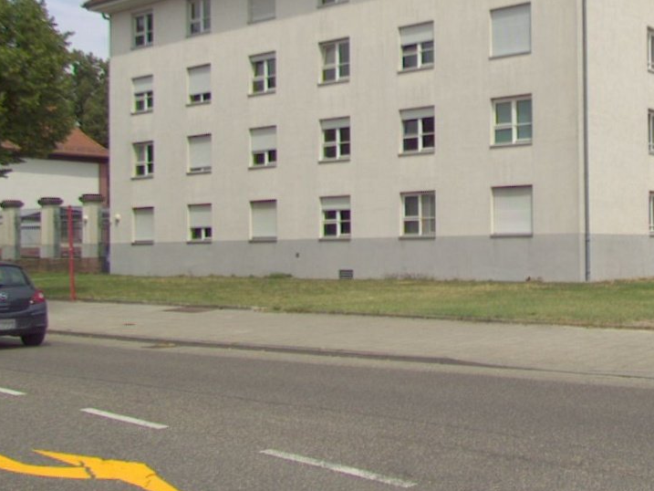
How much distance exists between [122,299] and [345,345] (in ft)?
45.8

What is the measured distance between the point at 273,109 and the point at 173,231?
24.0 feet

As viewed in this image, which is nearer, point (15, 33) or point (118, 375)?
point (118, 375)

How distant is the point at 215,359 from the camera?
14450mm

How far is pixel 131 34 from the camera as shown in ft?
135

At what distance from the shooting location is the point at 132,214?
41.1 m

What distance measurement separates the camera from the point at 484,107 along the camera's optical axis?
2778cm

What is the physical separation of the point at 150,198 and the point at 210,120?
15.8 feet

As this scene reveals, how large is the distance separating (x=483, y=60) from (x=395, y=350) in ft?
53.2

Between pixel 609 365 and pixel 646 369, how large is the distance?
52 centimetres

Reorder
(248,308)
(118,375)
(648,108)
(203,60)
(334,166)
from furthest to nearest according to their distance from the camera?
(203,60) > (334,166) > (648,108) > (248,308) > (118,375)

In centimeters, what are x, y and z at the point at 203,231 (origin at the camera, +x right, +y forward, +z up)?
(-470, 3764, 57)

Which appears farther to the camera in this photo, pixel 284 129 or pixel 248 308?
pixel 284 129

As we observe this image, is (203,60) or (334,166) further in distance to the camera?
(203,60)

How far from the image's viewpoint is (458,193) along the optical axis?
93.6ft

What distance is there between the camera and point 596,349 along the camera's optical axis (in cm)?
1270

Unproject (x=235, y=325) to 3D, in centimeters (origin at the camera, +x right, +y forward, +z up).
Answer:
(-177, 1929, -158)

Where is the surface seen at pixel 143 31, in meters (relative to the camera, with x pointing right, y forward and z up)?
(-7.55, 40.58, 8.82)

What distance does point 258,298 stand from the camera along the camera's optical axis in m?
25.5

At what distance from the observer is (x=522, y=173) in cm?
2678

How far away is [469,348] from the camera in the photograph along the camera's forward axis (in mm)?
13503

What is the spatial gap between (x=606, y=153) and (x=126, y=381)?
18.9m

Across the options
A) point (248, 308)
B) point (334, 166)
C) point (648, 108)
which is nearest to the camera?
point (248, 308)
